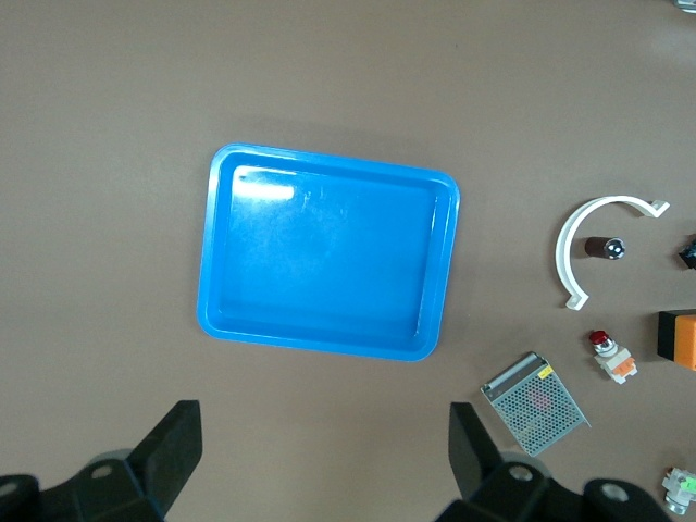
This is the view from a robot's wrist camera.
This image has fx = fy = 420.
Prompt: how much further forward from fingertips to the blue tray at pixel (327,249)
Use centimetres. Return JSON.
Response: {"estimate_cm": 43.6}

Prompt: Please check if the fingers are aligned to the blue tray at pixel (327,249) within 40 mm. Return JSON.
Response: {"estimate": false}

